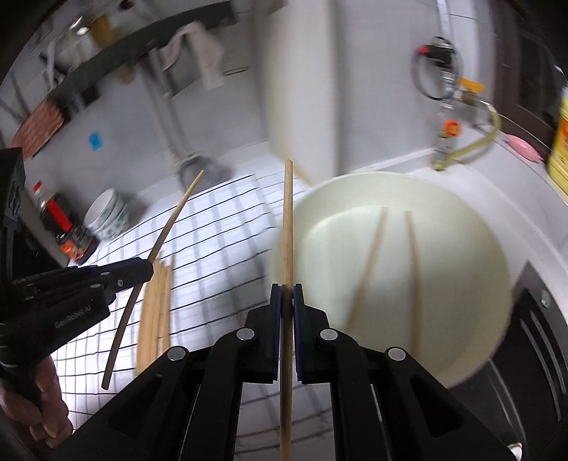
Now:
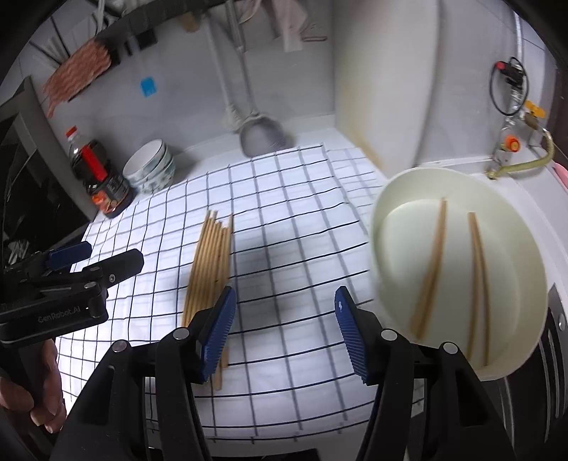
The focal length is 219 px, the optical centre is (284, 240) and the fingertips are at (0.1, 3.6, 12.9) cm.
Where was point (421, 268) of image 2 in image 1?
[345, 282]
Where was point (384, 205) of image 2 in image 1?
[301, 221]
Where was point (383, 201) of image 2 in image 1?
[300, 218]
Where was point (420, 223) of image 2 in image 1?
[344, 234]
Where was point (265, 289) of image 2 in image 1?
[200, 317]
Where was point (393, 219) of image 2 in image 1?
[315, 235]
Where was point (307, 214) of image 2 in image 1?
[238, 243]
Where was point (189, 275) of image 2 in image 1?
[141, 311]
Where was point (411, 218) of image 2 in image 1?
[334, 231]
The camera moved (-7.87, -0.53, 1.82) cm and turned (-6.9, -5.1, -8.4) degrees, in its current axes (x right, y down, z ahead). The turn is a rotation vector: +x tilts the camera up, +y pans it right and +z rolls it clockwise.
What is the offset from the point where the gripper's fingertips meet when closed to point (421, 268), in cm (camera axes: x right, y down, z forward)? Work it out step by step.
In image 1: (345, 282)
Lens distortion: too large to triangulate
Depth by eye ≈ 23.1 cm
Right of the camera ≈ 16.9 cm
Down from the camera ≈ 3.5 cm
Offset = (right, down, depth) - fingertips = (16.9, 3.5, 23.1) - (0.1, 3.6, 12.9) = (16.8, -0.1, 10.2) cm
Between the fingers? no
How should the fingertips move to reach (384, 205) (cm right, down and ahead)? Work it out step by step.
In image 1: (301, 221)
Lens distortion: too large to triangulate
Depth by eye ≈ 26.0 cm
Right of the camera ≈ 12.9 cm
Down from the camera ≈ -4.6 cm
Offset = (right, down, depth) - fingertips = (12.9, -4.6, 26.0) - (0.1, 3.6, 12.9) = (12.8, -8.2, 13.1) cm
Between the fingers? no
